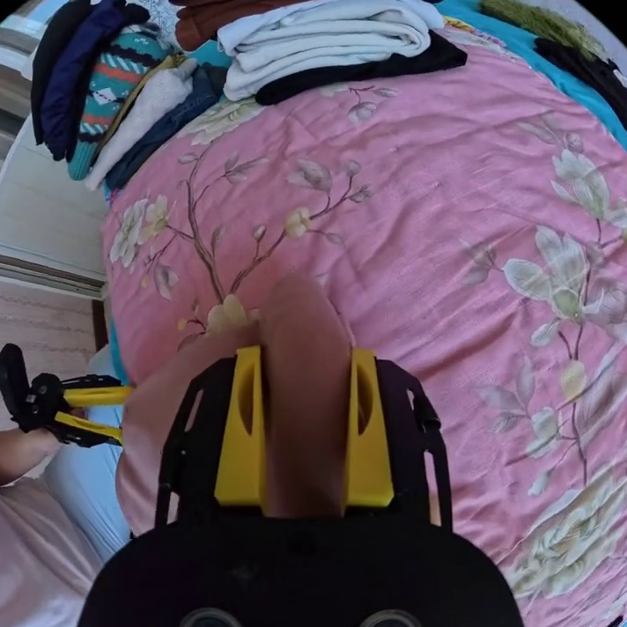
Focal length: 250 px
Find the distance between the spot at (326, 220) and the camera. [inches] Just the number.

9.5

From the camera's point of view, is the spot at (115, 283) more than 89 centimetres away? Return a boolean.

False

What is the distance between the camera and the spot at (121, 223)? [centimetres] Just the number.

39.1

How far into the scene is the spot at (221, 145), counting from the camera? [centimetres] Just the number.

32.7

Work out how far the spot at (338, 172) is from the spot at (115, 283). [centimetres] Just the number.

41.4

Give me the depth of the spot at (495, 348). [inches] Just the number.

7.2

